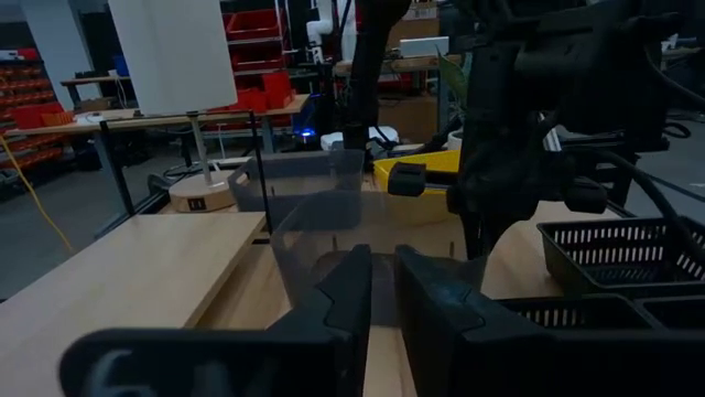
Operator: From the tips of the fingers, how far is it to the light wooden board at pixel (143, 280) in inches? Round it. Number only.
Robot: 13
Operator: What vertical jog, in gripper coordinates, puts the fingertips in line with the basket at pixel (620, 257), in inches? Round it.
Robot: down by 5
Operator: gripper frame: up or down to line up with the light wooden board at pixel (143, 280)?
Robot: down
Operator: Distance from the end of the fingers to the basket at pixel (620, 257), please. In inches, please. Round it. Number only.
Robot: 16
